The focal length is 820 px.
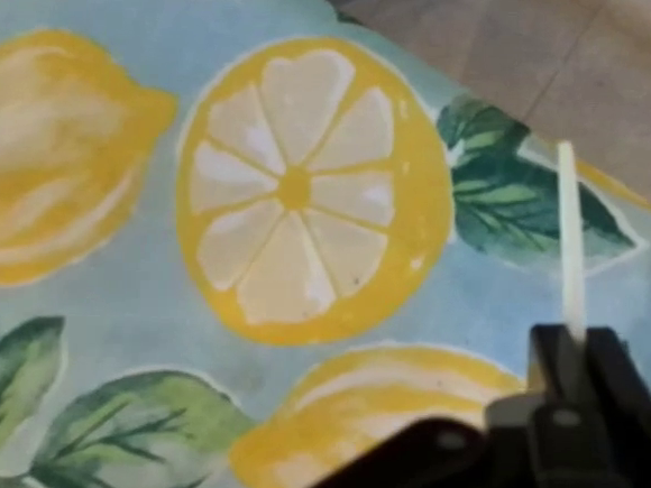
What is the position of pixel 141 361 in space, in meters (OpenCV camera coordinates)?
(-0.046, 0.030, 0.217)

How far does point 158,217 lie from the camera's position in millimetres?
218

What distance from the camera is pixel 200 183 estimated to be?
21.6cm

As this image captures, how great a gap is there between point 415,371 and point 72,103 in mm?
114

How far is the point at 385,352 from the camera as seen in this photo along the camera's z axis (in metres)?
0.201

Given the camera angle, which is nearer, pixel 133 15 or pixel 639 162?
pixel 133 15

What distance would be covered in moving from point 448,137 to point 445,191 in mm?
13

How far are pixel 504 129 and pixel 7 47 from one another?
0.441 ft

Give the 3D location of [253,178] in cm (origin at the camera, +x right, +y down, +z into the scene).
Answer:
(-1.8, -1.6, 21.3)

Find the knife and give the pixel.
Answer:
[569,231]

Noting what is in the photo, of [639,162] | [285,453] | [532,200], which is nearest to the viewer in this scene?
[285,453]

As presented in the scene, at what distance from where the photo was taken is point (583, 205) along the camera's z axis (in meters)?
0.192

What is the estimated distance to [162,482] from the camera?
0.107 metres

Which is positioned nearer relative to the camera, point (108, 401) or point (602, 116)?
point (108, 401)

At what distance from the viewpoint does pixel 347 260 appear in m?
0.206

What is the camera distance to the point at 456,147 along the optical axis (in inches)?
7.88

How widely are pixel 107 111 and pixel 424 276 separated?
0.094m

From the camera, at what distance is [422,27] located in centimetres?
95.9
